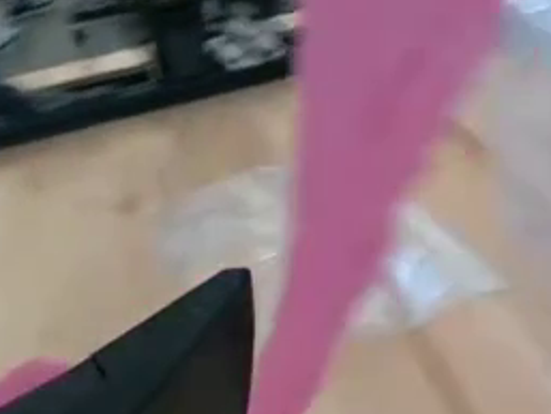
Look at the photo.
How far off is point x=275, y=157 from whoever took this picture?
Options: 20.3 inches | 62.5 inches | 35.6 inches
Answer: 20.3 inches
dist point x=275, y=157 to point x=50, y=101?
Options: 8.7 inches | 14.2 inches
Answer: 8.7 inches
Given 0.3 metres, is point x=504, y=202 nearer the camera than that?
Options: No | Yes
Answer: No
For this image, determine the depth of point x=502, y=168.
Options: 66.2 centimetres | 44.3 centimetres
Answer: 44.3 centimetres
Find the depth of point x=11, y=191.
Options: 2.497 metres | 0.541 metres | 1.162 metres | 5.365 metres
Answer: 0.541 metres
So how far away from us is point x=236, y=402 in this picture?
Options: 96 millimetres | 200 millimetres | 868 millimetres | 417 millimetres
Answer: 96 millimetres
